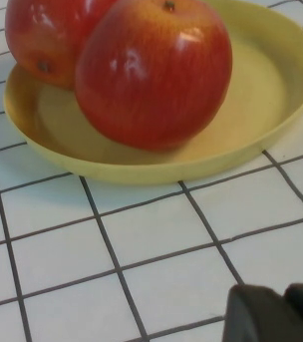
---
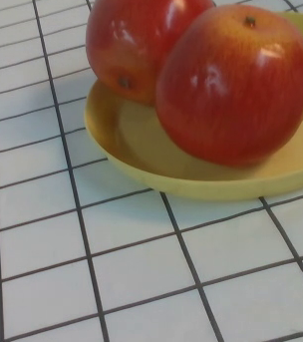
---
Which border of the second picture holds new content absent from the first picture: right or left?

left

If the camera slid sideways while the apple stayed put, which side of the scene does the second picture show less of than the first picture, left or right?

right

